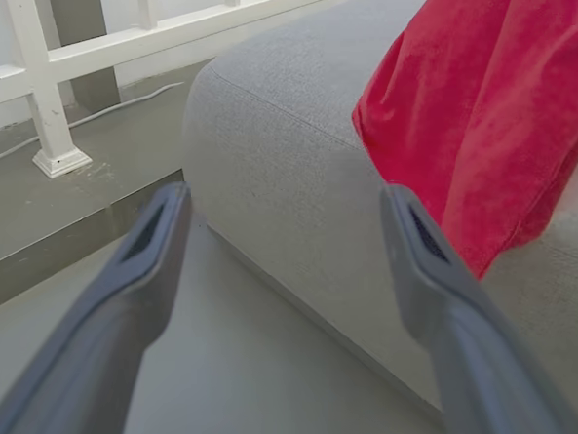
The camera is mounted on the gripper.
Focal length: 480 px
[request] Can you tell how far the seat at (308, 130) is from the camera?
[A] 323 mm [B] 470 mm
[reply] B
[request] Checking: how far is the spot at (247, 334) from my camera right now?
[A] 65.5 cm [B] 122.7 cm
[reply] A
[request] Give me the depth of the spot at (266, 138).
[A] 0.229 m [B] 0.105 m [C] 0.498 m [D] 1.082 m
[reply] C
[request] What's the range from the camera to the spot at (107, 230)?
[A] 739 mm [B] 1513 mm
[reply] A
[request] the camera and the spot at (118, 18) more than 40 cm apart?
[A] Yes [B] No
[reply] A
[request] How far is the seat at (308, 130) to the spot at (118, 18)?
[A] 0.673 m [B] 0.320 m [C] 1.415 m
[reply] A
